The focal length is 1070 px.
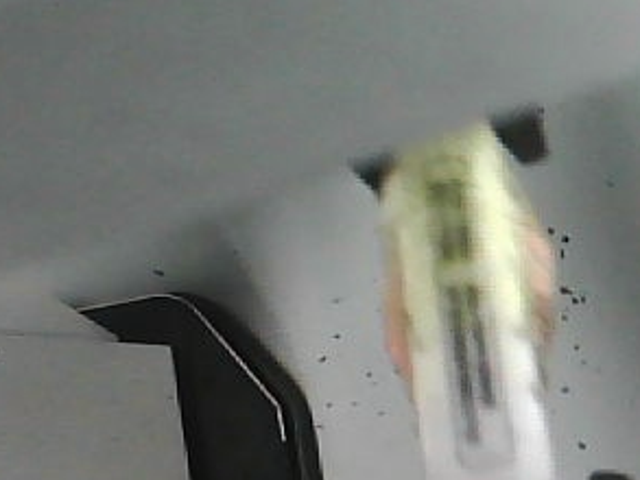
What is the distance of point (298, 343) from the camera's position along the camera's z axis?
3.537 feet

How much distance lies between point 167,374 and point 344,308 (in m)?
0.248

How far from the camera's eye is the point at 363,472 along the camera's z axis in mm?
1026

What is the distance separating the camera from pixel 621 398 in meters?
1.011

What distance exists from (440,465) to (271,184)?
38 millimetres

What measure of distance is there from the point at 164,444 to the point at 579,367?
412 mm

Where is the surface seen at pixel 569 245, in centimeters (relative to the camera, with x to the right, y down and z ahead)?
(25.2, 0.5, 106.3)

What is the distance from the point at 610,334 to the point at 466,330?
3.115ft

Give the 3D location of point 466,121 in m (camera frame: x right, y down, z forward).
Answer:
(0.013, -0.010, 0.092)

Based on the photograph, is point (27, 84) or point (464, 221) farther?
point (464, 221)

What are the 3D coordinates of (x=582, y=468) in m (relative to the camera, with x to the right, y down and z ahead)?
(0.250, 0.218, 0.997)

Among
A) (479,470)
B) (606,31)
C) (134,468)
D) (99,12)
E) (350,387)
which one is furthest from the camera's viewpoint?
(350,387)

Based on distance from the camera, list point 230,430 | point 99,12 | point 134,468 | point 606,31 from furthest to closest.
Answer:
point 230,430 → point 134,468 → point 606,31 → point 99,12

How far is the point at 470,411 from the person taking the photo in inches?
4.60

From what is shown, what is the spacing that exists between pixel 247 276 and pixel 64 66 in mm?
1053

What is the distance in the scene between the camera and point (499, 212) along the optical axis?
135 millimetres

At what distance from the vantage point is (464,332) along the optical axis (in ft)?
0.404

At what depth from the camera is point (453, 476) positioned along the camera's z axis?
0.112 metres

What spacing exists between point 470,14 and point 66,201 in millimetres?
39

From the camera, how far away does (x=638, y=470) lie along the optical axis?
0.989 metres

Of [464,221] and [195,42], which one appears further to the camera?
[464,221]

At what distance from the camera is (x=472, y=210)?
0.436ft

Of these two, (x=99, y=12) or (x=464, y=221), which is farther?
(x=464, y=221)
